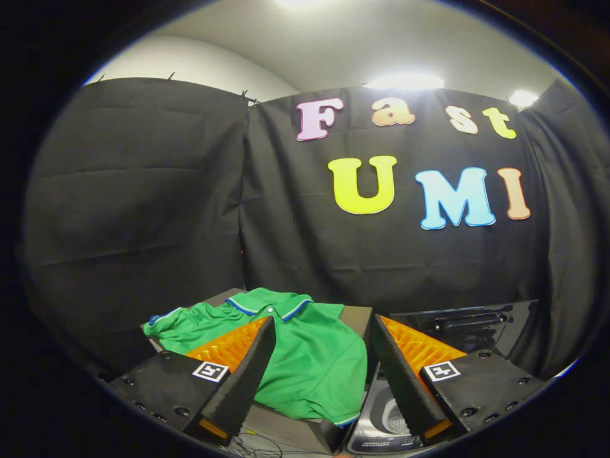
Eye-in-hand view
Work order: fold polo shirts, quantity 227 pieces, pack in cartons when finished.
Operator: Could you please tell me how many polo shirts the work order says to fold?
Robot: The work order says to fold 227 pieces.
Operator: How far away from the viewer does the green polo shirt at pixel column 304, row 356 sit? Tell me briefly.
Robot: Depth: 22.2 centimetres.
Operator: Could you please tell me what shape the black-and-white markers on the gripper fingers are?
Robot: Square
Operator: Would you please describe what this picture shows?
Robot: A fisheye view shows a gripper with black and orange fingers in front of a green collared shirt, with black curtains behind it bearing colorful letters that spell "Fast UMI".
